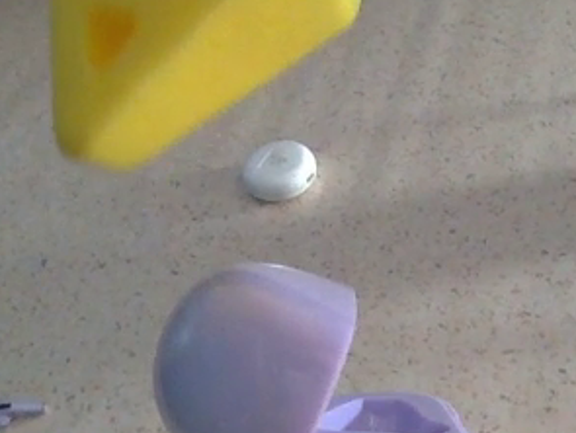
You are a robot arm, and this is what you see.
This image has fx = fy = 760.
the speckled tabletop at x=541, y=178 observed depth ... 47.0 centimetres
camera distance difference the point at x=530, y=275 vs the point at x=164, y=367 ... 34.7 centimetres
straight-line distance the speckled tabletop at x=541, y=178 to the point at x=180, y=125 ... 41.8 centimetres
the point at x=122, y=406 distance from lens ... 42.2 centimetres
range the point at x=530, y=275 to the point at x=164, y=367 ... 37.7 centimetres
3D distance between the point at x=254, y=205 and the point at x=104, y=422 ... 17.2 centimetres
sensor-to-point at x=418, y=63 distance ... 59.3 centimetres
